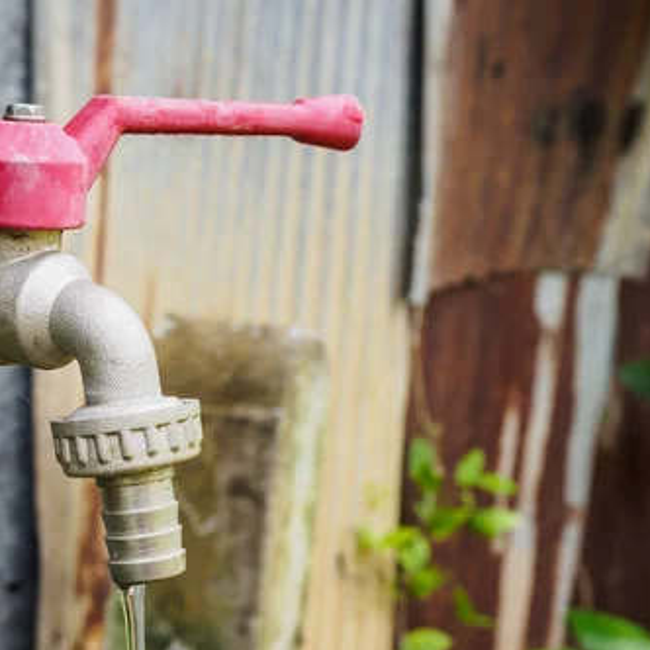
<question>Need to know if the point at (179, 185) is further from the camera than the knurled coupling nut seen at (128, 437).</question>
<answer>Yes.</answer>
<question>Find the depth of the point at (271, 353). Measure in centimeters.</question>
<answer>About 67.0 centimeters.</answer>
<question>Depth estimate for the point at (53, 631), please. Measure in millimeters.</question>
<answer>Roughly 681 millimeters from the viewpoint.</answer>
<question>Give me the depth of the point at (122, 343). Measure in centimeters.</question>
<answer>43.9 centimeters, roughly.</answer>
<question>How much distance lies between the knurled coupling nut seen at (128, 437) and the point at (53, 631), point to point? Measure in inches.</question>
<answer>10.5 inches or so.</answer>
